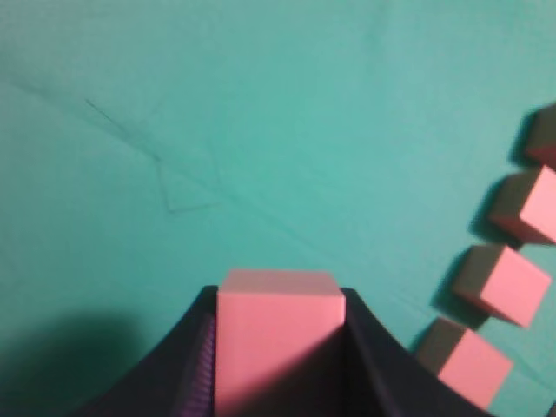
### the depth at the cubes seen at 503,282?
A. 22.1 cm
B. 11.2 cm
A. 22.1 cm

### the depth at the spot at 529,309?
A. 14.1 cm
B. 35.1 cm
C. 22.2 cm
C. 22.2 cm

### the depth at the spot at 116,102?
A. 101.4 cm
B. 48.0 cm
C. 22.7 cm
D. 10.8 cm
C. 22.7 cm

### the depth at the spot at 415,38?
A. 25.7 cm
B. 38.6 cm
A. 25.7 cm

